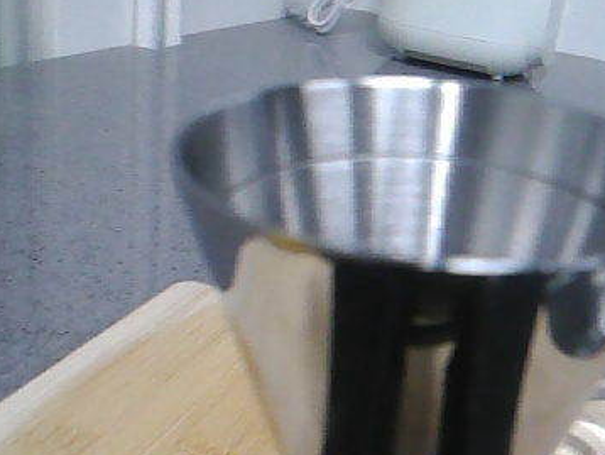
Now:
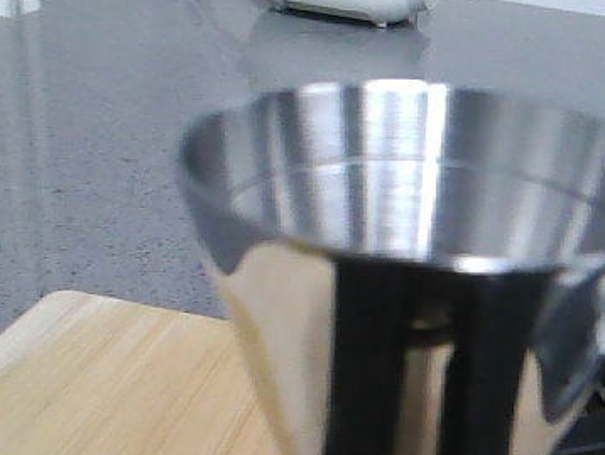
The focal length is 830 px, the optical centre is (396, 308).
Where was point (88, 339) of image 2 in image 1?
[209, 325]
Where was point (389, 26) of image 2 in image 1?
[504, 79]
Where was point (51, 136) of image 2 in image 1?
hidden
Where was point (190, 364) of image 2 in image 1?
hidden
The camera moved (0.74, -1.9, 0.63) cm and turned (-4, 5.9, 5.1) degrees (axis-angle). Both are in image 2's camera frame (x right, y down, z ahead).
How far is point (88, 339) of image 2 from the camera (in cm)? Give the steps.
Same point in image 1: (209, 325)
Lens distortion: small
With the camera's turn undone = (209, 325) rotated by (4, -5.9, -5.1) degrees = (116, 288)
Parallax in y = 288 - 339 = -51 px
Pixels from centre = 288 - 308 = -20 px
Depth = (focal length × move down - pixels from centre × move ahead) / parallax = (830 × (-1.9) - (-20) × 0.63) / (-51) = (-1577 - (-12.6)) / (-51) = -1564.4 / (-51) = 30.7 cm
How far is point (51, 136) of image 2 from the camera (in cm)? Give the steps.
Same point in image 1: hidden, so can't triangulate
Depth by eye ≈ 52.6 cm
